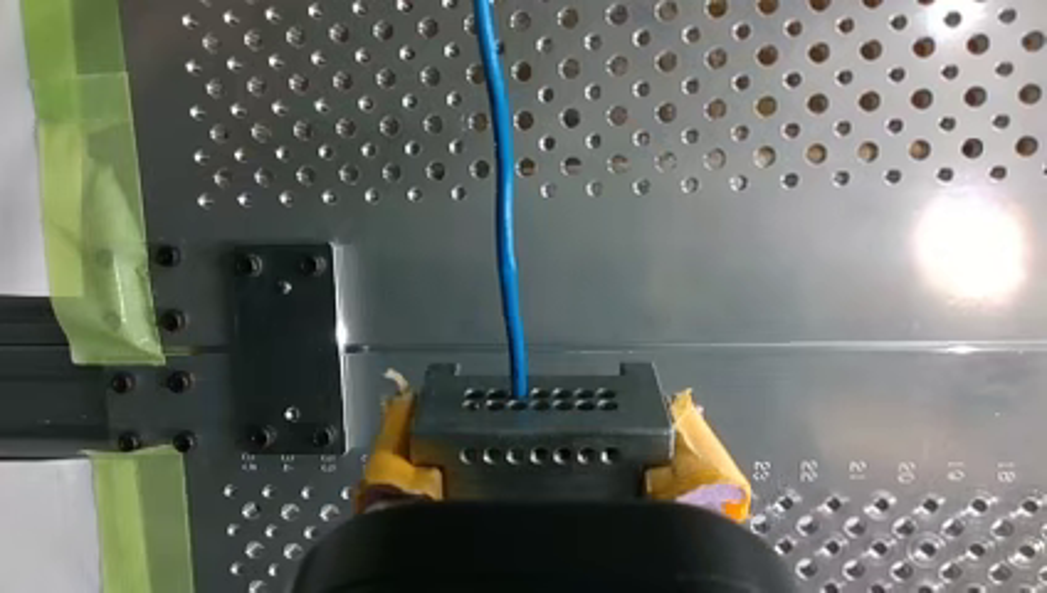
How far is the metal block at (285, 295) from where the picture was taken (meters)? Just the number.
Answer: 0.341
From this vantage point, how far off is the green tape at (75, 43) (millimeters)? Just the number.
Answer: 342
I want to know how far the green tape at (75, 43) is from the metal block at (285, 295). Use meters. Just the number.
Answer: 0.150
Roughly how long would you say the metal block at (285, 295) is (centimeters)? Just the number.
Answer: 9.5
